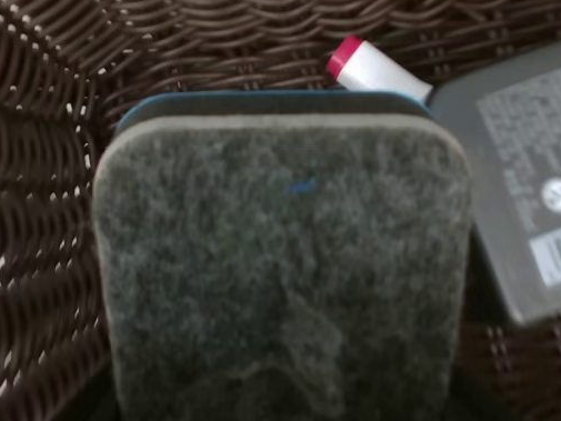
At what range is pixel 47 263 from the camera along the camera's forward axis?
0.19 m

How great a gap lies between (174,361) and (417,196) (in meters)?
0.04

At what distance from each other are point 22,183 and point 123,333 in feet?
0.37

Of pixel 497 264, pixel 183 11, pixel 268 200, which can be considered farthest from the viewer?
pixel 183 11

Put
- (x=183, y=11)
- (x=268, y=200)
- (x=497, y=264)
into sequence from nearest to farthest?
(x=268, y=200) < (x=497, y=264) < (x=183, y=11)

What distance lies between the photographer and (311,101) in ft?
0.28

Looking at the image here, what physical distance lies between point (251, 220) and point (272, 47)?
15.2cm

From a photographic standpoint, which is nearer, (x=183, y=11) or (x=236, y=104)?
(x=236, y=104)

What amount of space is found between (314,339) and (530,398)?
0.16 m

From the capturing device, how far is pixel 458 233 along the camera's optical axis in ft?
0.28

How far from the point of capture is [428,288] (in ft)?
0.29

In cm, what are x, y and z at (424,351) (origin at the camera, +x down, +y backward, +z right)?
(1.9, -9.2, 2.0)

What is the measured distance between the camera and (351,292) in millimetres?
87

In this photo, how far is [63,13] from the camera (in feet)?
0.62

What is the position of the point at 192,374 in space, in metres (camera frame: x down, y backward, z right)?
(0.022, -0.091, -0.012)

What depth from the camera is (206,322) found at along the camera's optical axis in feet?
0.29

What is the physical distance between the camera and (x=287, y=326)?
0.288 ft

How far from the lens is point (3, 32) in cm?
17.6

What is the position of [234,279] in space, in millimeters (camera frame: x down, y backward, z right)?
(9, -85, -6)

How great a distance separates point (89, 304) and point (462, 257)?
0.15m

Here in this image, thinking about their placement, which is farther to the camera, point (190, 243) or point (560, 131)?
point (560, 131)

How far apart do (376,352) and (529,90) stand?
0.10 meters

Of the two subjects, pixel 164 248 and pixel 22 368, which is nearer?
pixel 164 248
